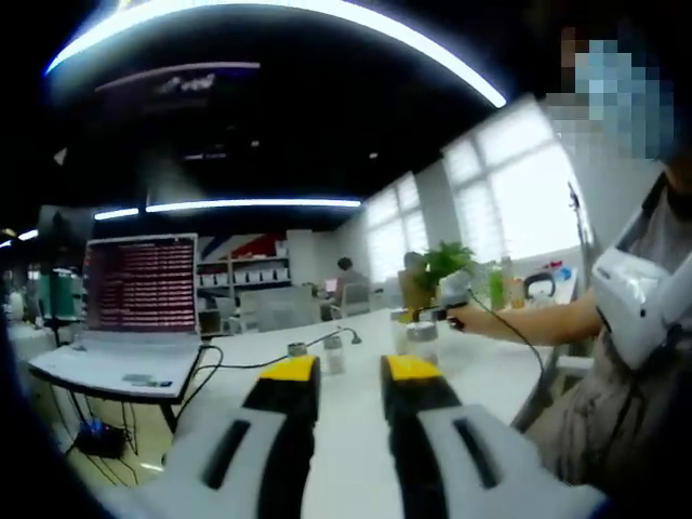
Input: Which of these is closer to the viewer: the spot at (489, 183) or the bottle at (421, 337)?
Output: bottle at (421, 337)
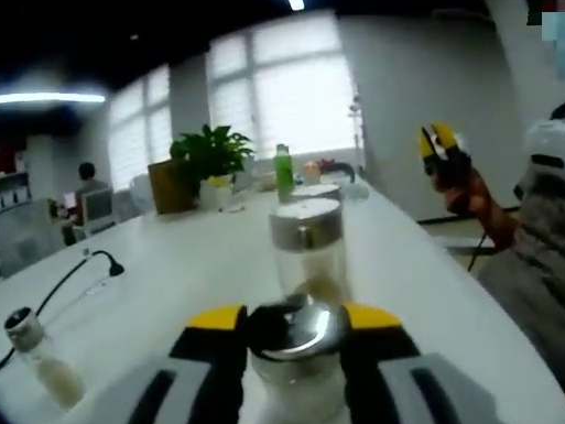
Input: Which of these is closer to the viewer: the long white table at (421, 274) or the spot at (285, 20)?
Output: long white table at (421, 274)
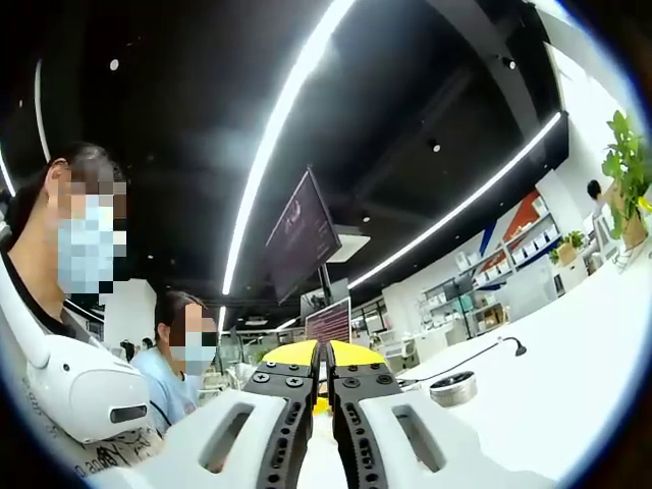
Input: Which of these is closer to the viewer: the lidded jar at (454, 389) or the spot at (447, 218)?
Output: lidded jar at (454, 389)
